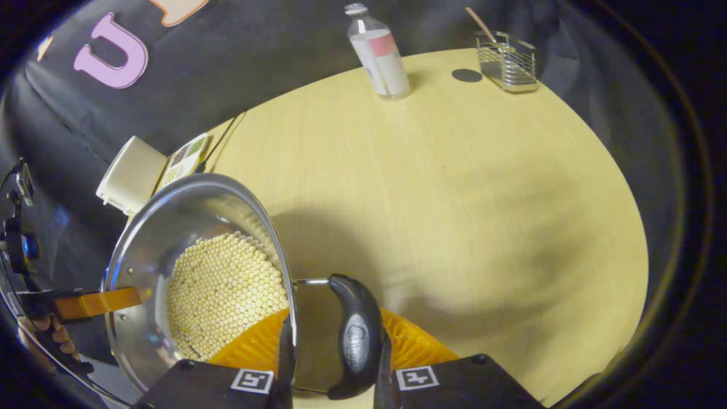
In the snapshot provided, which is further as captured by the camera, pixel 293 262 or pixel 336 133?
pixel 336 133

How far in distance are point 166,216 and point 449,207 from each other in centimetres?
31.0

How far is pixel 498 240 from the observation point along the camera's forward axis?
0.21 m

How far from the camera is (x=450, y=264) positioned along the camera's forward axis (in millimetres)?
210

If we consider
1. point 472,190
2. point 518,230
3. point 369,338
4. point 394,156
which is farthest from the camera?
point 394,156

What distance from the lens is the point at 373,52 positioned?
10.54 inches

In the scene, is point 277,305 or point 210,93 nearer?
point 277,305

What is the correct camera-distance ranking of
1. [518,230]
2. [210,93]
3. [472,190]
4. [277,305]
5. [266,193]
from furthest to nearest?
[210,93]
[266,193]
[472,190]
[518,230]
[277,305]

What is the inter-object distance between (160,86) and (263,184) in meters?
0.46

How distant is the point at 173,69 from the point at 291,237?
547 millimetres

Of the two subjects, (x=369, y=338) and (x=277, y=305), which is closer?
(x=369, y=338)

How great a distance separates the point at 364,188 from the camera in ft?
0.94

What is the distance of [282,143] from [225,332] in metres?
0.35

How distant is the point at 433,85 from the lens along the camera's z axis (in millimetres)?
351

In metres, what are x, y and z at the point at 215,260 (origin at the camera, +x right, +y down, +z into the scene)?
(-0.149, 0.064, 0.200)

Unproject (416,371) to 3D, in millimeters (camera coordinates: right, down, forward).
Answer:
(22, 67, 63)

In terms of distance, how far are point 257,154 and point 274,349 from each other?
40.0 cm

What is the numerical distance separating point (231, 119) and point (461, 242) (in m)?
0.63

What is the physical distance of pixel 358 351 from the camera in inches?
3.58

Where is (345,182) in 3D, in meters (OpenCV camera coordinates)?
(-0.023, -0.031, 0.300)

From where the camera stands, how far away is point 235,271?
0.626ft

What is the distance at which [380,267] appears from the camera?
9.07 inches

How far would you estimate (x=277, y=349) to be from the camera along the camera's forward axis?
83mm
